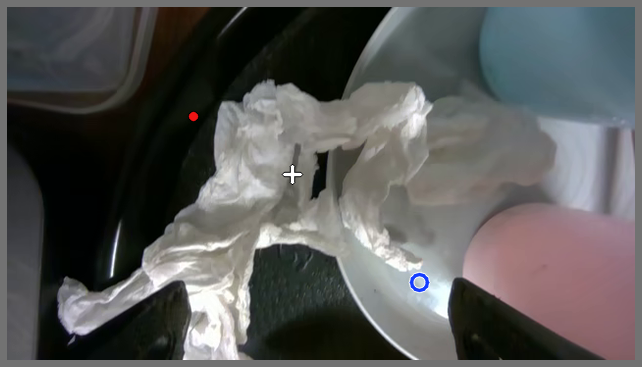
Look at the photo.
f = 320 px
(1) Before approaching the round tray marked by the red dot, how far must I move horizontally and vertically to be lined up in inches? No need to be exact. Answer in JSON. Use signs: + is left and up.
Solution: {"left_in": 2, "up_in": 2}
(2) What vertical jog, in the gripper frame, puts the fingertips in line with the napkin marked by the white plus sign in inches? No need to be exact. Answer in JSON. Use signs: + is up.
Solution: {"up_in": 1}
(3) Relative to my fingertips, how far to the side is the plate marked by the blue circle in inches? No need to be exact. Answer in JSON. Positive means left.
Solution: {"left_in": -2}
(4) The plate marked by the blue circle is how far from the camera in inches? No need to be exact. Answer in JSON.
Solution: {"answer_in": 6}
